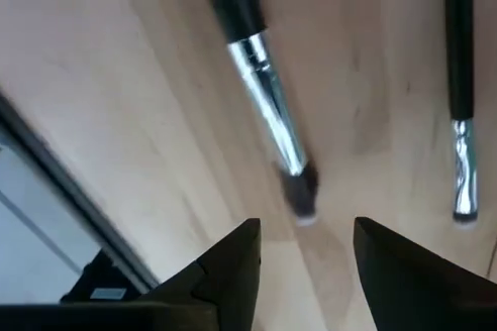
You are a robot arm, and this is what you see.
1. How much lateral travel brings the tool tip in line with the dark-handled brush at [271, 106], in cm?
Left by 1.4 cm
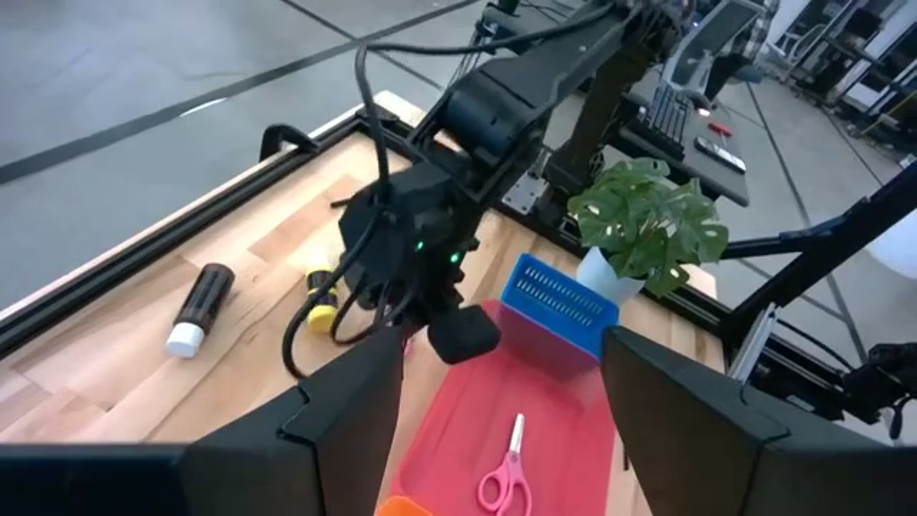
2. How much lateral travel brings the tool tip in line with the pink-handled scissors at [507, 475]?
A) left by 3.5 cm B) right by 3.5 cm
B)
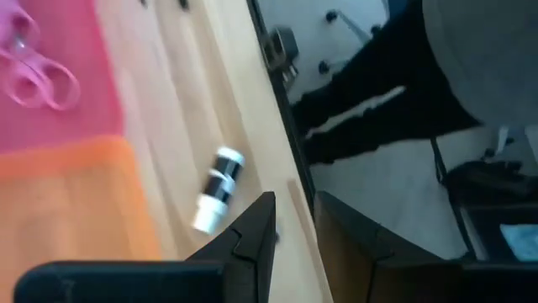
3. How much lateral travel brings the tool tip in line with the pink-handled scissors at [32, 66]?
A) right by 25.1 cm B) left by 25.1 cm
B)
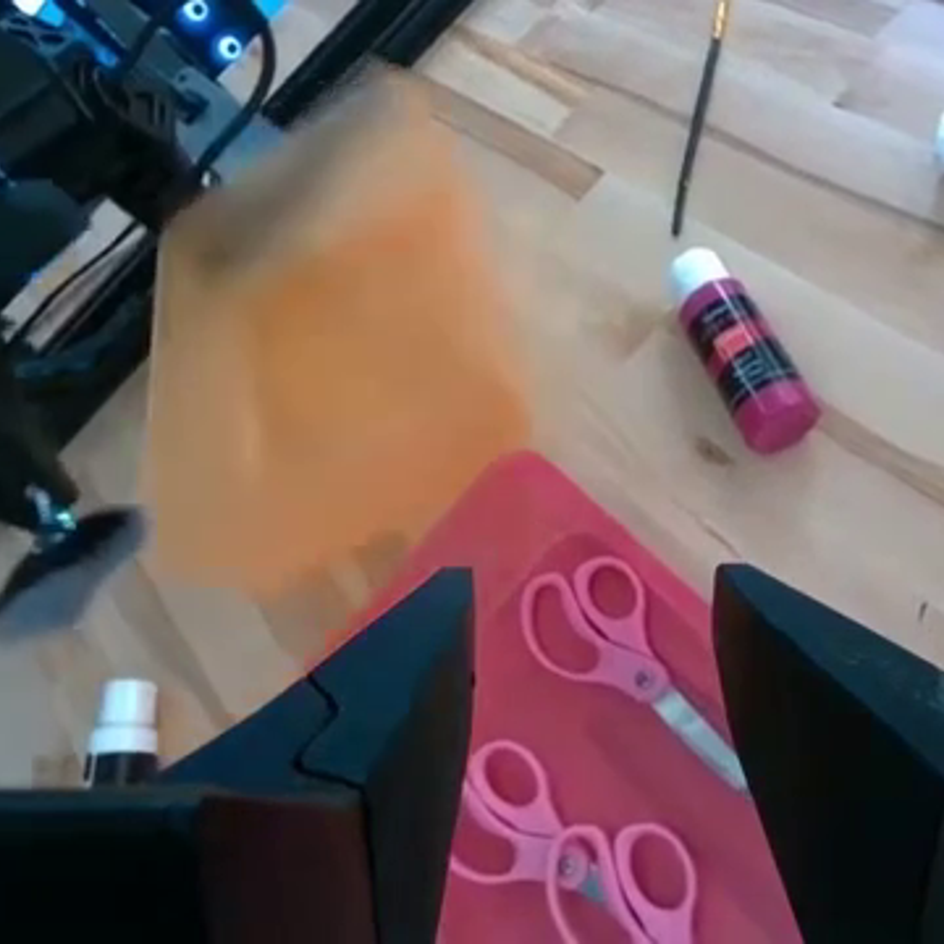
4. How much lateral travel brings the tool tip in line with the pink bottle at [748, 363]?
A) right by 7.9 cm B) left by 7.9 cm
A)
